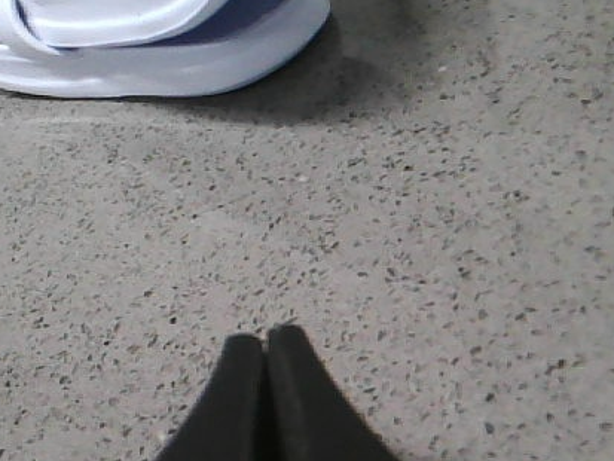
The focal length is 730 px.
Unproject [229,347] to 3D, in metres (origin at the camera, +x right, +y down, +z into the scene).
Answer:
(-0.011, 0.017, 0.108)

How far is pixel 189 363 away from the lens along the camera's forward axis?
0.206 m

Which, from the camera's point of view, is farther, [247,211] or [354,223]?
[247,211]

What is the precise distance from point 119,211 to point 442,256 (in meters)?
0.125

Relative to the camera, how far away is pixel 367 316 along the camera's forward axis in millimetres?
196

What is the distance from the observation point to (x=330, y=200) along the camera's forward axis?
0.756ft

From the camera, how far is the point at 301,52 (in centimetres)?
29.6

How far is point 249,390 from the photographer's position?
0.306 feet

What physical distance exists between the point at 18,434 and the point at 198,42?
15.1 centimetres

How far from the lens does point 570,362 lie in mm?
168

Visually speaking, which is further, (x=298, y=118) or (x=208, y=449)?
(x=298, y=118)

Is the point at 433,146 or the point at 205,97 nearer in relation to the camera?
the point at 433,146

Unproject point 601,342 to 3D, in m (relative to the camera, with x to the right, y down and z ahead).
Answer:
(0.065, 0.025, 0.169)

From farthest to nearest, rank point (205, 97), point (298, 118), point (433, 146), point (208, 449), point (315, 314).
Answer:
point (205, 97), point (298, 118), point (433, 146), point (315, 314), point (208, 449)

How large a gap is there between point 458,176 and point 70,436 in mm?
133

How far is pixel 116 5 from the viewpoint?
24.3 centimetres

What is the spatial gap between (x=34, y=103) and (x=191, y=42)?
12.0cm

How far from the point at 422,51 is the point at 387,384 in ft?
0.448

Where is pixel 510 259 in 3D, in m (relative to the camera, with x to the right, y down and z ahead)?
(0.052, 0.007, 0.192)

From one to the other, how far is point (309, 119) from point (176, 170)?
0.054 m

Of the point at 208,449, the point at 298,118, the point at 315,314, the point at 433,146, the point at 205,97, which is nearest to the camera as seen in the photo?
the point at 208,449

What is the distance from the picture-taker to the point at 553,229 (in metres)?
0.194

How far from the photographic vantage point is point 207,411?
89mm
